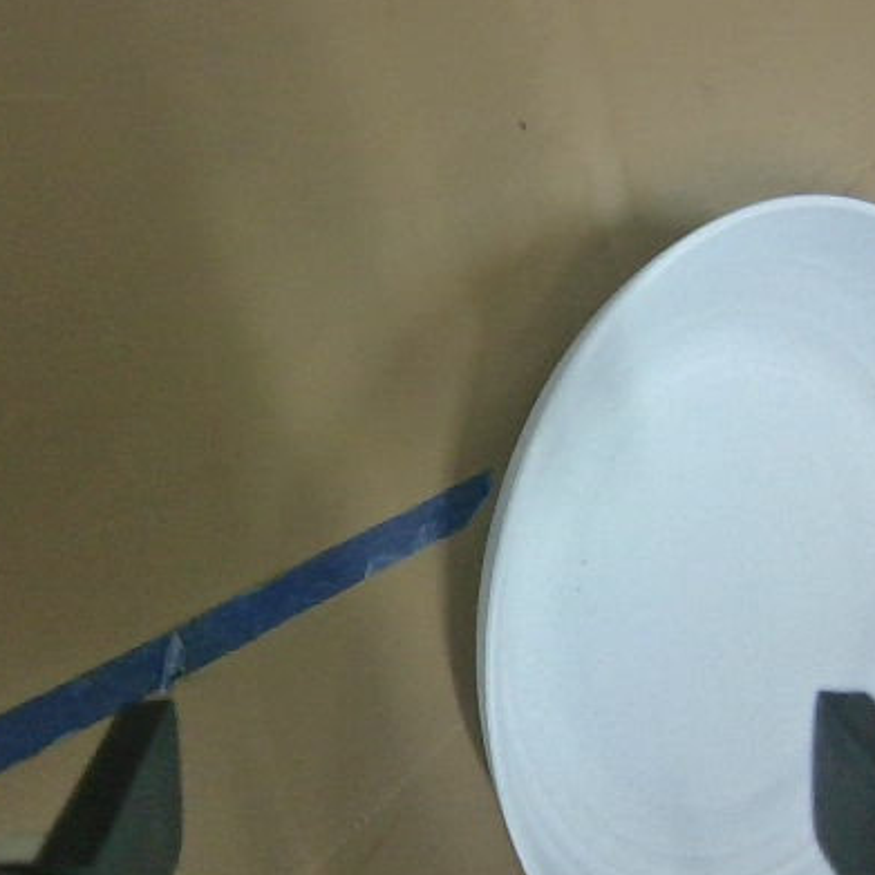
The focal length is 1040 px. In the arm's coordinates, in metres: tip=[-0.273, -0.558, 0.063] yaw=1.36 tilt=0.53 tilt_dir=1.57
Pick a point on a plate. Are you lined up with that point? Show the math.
Plate: at (775, 495)
Where the gripper would land: (313, 623)
Offset right in the image ≈ 0.137 m
Offset up in the image ≈ 0.015 m
Image right, in the arm's axes = (cos(yaw), sin(yaw)) = (cos(1.36), sin(1.36)) = (0.209, 0.978)
Image up, in the arm's axes = (-sin(yaw), cos(yaw)) = (-0.978, 0.209)
Move = offset right × image right + offset up × image up = 0.137 × (0.209, 0.978) + 0.015 × (-0.978, 0.209) = (0.014, 0.137) m
Goal = tip + move = (-0.273, -0.558) + (0.014, 0.137) = (-0.259, -0.421) m
Length of the move = √(0.014² + 0.137²) = 0.138 m
Lined up (within 0.02 m)? 0.138 ≥ 0.02, so no
